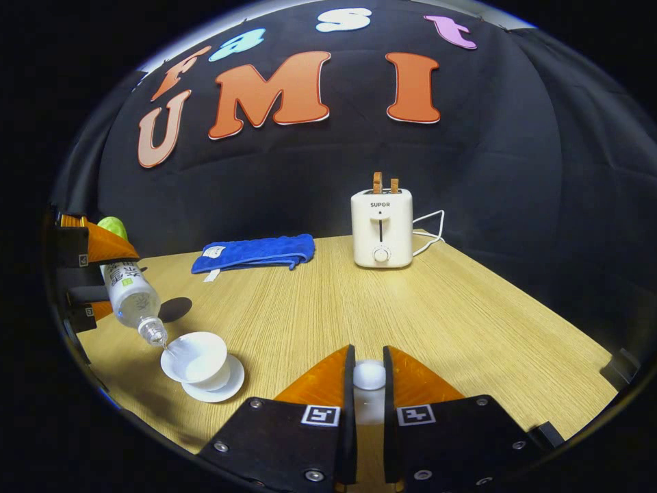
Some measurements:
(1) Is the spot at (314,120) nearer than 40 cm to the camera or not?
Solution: no
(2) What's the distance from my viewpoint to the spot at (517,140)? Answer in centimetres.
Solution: The spot at (517,140) is at a depth of 40.0 cm.
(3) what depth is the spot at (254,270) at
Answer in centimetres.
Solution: The camera sees the spot at (254,270) at a depth of 49.3 cm.
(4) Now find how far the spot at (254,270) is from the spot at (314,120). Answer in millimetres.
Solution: A straight line from the spot at (314,120) to the spot at (254,270) would be 468 mm long.
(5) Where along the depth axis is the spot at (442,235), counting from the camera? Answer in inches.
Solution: Along the camera's viewing axis, the spot at (442,235) is 26.2 in out.
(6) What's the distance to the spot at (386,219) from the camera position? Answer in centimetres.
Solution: Looking through the camera, the spot at (386,219) is about 39.5 cm away.
